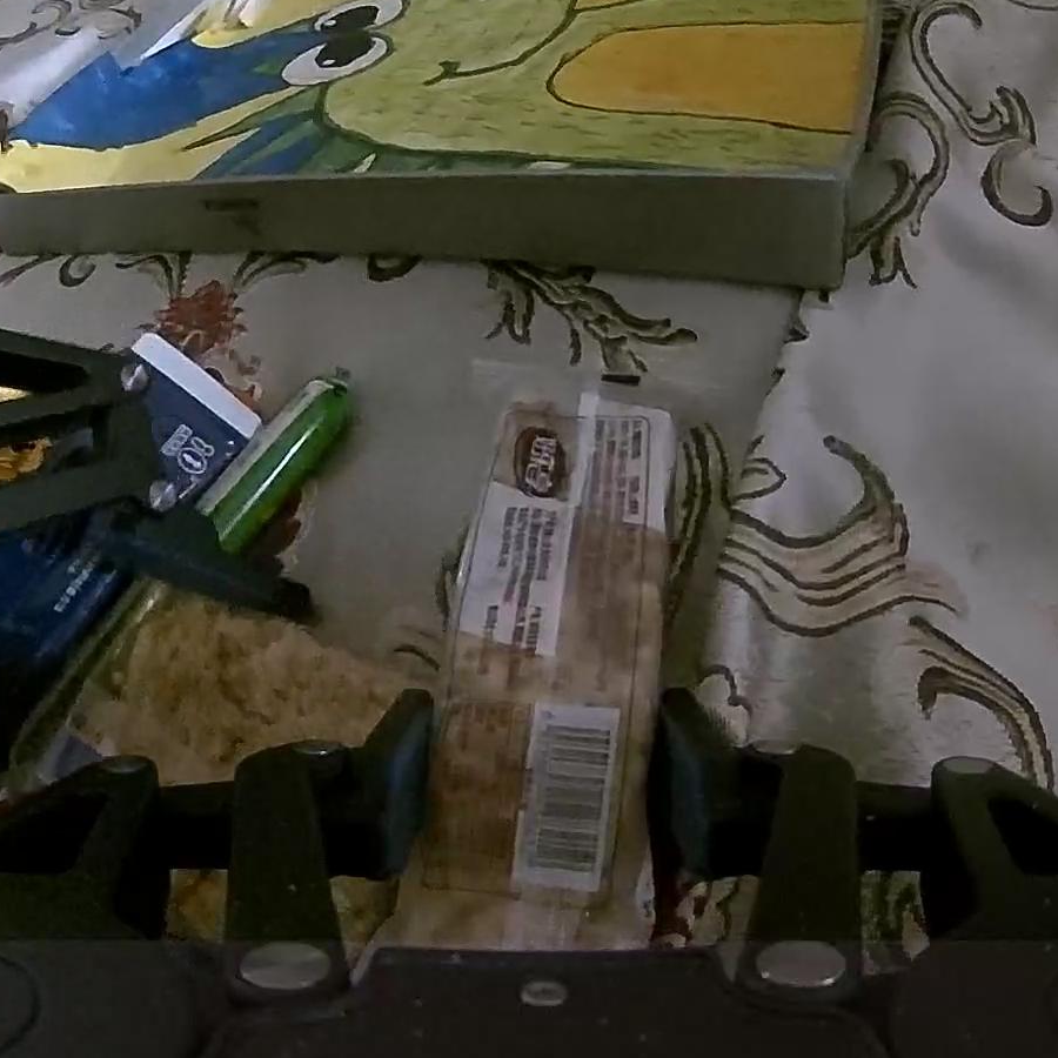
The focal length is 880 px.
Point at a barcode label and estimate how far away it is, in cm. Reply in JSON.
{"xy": [569, 799], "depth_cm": 12.1}
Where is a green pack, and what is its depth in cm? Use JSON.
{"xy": [289, 467], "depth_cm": 22.7}
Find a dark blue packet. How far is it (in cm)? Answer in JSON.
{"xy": [66, 584], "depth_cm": 20.2}
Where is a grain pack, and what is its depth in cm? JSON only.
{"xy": [254, 690], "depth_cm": 18.0}
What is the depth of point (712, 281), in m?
0.23
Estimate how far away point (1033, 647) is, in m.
0.15
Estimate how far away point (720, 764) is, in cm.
9.9
